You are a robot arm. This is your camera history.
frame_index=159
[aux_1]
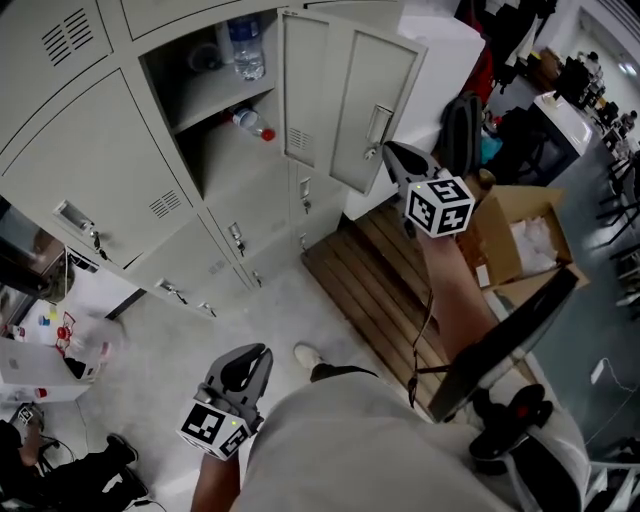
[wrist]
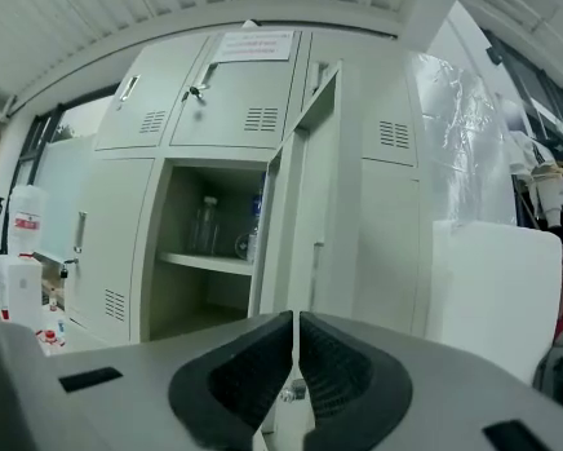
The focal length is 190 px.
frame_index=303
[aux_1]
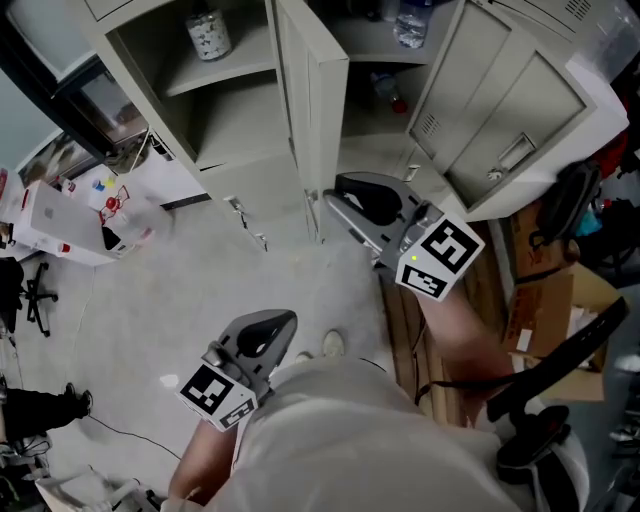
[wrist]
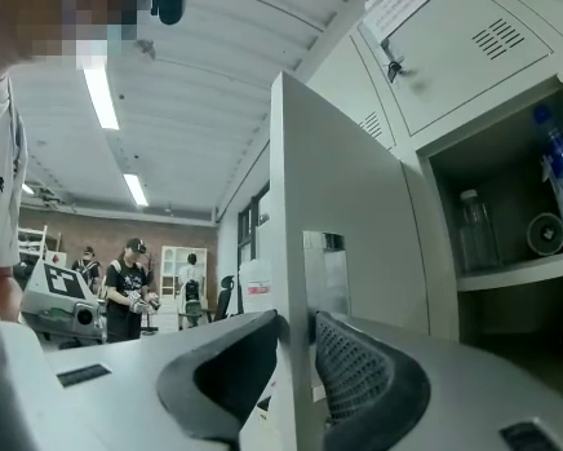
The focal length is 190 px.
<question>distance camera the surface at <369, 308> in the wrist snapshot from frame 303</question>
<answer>142 millimeters</answer>
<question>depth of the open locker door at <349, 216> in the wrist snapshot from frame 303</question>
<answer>146 millimeters</answer>
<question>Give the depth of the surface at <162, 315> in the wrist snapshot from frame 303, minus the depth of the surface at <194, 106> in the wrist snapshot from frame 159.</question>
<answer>3269 millimeters</answer>
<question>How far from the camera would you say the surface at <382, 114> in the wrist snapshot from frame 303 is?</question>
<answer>324 millimeters</answer>
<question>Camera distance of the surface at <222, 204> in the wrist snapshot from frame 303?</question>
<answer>4394 millimeters</answer>
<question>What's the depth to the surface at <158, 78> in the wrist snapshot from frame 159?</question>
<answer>448 millimeters</answer>
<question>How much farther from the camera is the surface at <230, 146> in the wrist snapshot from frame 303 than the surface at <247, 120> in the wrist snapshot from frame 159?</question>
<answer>2166 millimeters</answer>
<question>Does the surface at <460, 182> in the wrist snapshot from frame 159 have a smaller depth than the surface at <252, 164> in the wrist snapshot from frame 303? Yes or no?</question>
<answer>yes</answer>
